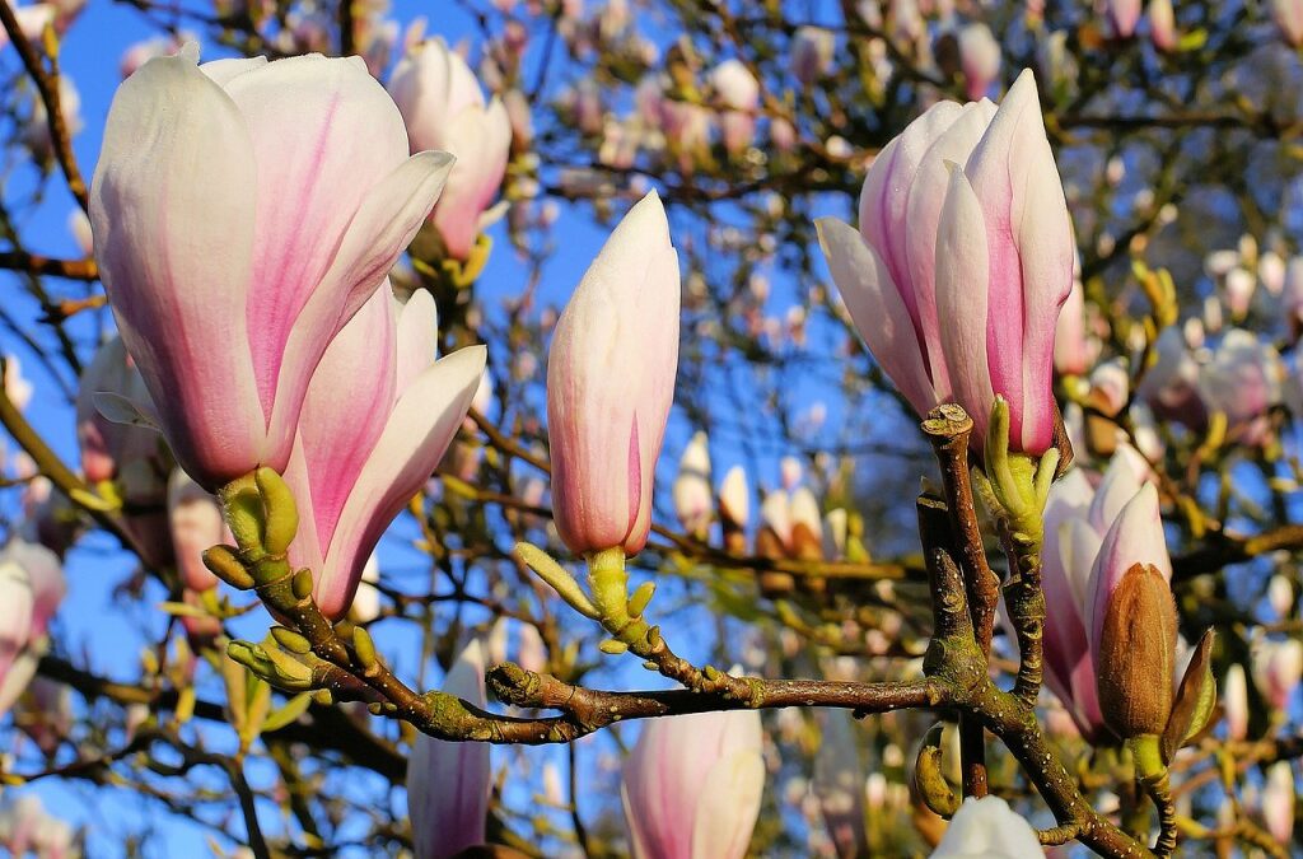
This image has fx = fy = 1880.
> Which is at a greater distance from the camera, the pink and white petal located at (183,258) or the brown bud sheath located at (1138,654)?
The brown bud sheath lies farther out.
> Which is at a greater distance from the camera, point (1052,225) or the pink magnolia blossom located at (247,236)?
Point (1052,225) lies farther out.
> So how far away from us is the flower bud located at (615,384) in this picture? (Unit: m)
It's about 0.377 metres away.
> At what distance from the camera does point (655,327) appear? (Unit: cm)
Roughly 38.0 centimetres.
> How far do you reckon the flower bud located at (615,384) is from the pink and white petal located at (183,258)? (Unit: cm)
Around 9.0 centimetres.
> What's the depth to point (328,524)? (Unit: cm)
Close to 37.9 centimetres.
